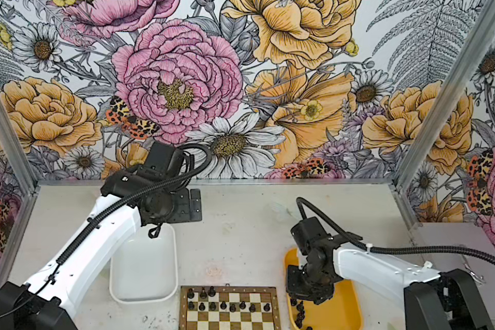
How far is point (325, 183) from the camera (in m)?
1.276
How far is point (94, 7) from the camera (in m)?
0.888
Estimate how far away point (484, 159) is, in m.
0.933
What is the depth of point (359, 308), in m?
0.902
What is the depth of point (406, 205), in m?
1.255
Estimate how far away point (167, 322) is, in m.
0.943
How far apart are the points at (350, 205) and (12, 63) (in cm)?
103.2
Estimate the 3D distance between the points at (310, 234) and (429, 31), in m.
0.597
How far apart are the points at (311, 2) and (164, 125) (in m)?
0.487
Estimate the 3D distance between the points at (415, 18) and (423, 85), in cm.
19.3
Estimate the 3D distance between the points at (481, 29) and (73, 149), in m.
1.105
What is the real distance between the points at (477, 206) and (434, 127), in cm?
27.4
